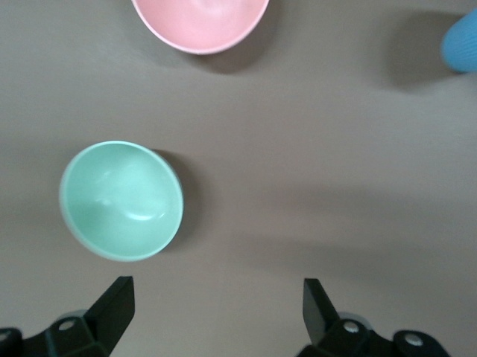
Operator: Which direction in the camera image, left or right, would you advise sending the gripper so it ends up farther from the blue cup?
Robot: Left
Operator: Would you need to subtract from the blue cup's x-coordinate to reach the centre's x?
Robot: Yes
